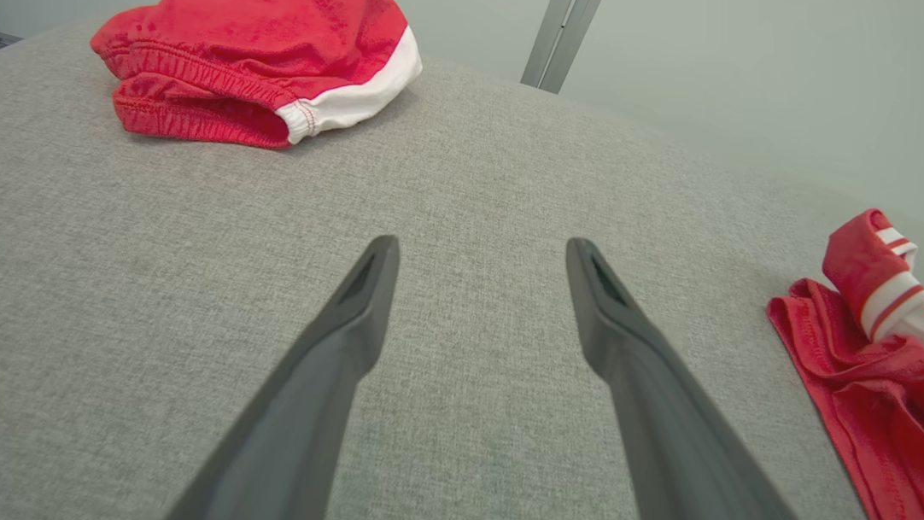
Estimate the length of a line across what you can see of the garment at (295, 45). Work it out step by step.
Real span: about 18.2 cm
Endpoints: (114, 104), (400, 11)
Span in the image = sqrt((400 - 114)^2 + (104 - 11)^2) = 301 px
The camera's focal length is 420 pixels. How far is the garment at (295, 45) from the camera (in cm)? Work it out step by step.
Distance = focal length * real span / span in the image = 420 * 18.2 / 301 = 25.4 cm
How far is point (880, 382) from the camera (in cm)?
19.5
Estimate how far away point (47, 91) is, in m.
0.230
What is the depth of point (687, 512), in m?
0.051
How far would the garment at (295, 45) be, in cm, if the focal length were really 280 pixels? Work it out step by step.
Distance = focal length * real span / span in the image = 280 * 18.2 / 301 = 16.9 cm
